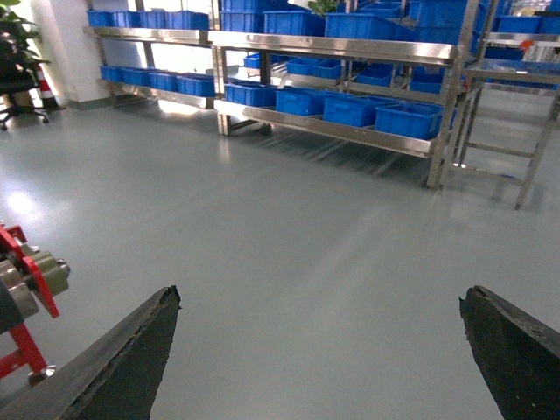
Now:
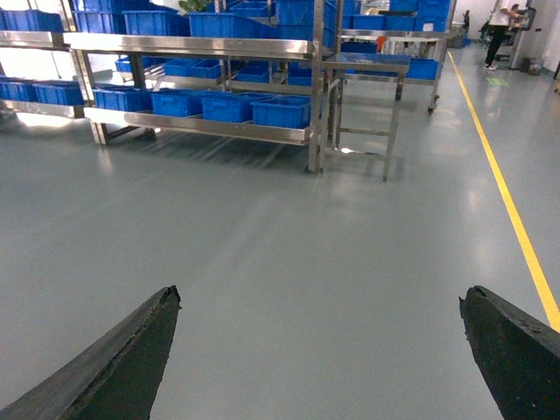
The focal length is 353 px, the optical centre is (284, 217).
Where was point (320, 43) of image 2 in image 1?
[465, 47]
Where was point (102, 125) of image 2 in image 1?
[227, 117]
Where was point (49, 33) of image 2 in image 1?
[197, 31]
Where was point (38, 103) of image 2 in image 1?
[177, 93]
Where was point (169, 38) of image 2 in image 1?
[302, 38]
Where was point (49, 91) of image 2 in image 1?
[188, 83]
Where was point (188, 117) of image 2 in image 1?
[308, 117]
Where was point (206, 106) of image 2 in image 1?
[329, 107]
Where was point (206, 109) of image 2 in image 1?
[327, 110]
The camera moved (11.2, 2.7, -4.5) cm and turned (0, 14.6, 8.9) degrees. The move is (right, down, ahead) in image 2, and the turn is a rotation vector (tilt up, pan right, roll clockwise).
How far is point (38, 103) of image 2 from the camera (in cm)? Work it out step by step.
In image 1: (177, 93)
Lens distortion: small
With the camera's turn undone = (177, 93) rotated by (0, -14.6, -8.9) degrees = (47, 105)
Disparity in x = 47 - 38 = 9 px, too small to triangulate
Estimated depth ≈ 294.8 cm
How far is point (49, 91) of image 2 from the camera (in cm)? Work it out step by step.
In image 1: (188, 83)
Lens distortion: small
With the camera's turn undone = (188, 83) rotated by (0, -14.6, -8.9) degrees = (59, 93)
Disparity in x = 59 - 49 = 10 px
Pixels from centre = 59 - 284 = -225 px
Depth = (focal length · move right - pixels from centre · move ahead) / disparity = (353 · 11.2 - (-225) · (-4.5)) / 10 = (3953.6 - 1012.5) / 10 = 2941.1 / 10 = 294.1 cm
